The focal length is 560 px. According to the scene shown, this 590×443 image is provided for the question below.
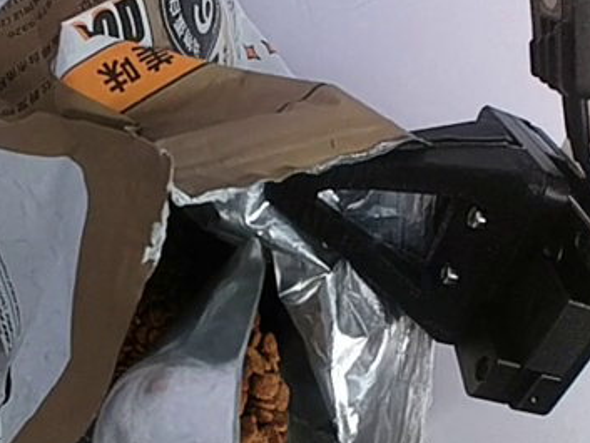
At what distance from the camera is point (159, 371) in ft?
0.340

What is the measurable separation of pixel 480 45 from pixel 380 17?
0.415 feet

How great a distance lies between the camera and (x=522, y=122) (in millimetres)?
205

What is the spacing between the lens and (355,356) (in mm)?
189

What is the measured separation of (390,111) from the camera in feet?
2.235

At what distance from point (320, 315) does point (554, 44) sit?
0.374ft

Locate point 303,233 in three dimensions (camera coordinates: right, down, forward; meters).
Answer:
(0.003, 0.004, 0.184)

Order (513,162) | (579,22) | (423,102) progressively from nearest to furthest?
1. (579,22)
2. (513,162)
3. (423,102)

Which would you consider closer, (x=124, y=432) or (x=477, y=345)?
(x=124, y=432)

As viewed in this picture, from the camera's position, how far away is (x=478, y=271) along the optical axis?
16.7cm

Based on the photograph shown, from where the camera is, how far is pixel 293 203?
177 mm

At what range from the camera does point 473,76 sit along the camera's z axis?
0.643 m

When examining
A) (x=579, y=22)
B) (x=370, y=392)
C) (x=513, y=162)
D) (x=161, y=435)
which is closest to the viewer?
(x=161, y=435)

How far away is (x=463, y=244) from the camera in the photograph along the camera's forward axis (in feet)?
0.553

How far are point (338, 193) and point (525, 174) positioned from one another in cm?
5.9

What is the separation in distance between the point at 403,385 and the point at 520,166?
0.090 metres

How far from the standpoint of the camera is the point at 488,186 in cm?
15.7

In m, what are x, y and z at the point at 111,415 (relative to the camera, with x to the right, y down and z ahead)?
(-0.036, 0.038, 0.102)

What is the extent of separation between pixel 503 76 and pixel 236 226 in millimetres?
560

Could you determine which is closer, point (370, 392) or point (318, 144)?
point (318, 144)

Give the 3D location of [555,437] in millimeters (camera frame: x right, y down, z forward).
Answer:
(356, 275, 664)

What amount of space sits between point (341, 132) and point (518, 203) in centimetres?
5.5

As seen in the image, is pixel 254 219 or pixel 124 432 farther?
pixel 254 219
